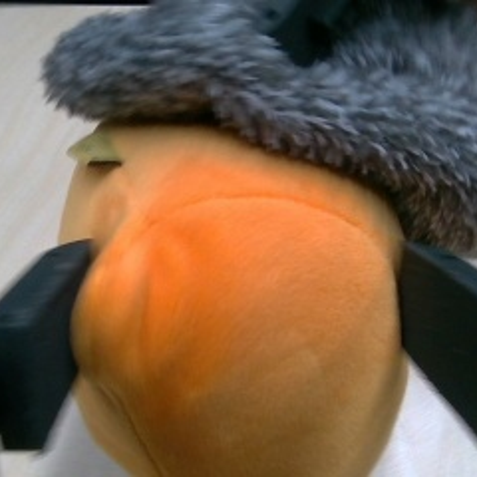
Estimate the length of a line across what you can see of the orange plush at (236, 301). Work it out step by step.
Real size ~ 6.0 cm
Endpoints: (80, 301), (394, 301)
Size in the image = 394 - 80 = 314 px
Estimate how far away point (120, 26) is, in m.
0.103
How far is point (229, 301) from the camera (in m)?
0.071
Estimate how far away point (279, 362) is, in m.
0.071
